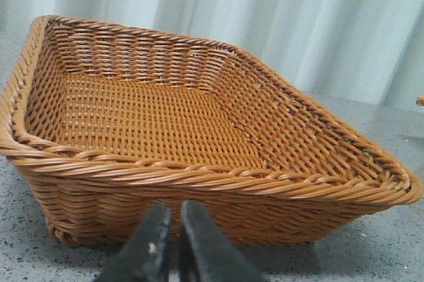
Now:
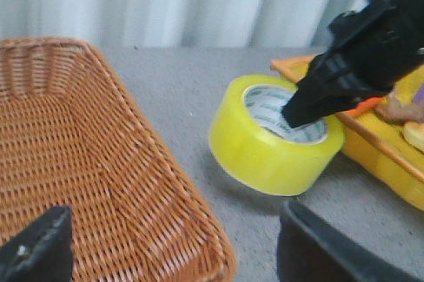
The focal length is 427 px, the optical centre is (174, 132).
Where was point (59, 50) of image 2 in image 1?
[213, 51]
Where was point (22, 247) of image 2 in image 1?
on the gripper
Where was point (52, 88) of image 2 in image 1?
[200, 84]
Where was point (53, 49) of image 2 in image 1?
[208, 50]
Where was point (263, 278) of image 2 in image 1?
out of view
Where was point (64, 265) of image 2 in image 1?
on the gripper
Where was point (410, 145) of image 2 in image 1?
out of view
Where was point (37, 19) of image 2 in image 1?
hidden
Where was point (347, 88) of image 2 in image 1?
moved
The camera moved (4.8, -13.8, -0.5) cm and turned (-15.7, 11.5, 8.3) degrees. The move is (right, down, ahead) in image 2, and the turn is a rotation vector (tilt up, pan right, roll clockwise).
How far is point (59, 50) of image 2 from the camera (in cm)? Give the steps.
In image 1: (213, 51)
Lens distortion: small
Without the rotation = (213, 51) rotated by (15.7, -11.5, -8.3) degrees = (104, -80)
Parallax in y = -80 − 50 = -130 px
Pixels from centre = -80 − 132 = -212 px
Depth = (focal length × move down − pixels from centre × move ahead) / parallax = (427 × (-13.8) − (-212) × (-0.5)) / (-130) = (-5892.6 − 106) / (-130) = -5998.6 / (-130) = 46.1 cm
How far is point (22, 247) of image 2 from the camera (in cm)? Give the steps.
In image 1: it moves with the camera, so can't triangulate
Estimated depth ≈ 8.5 cm
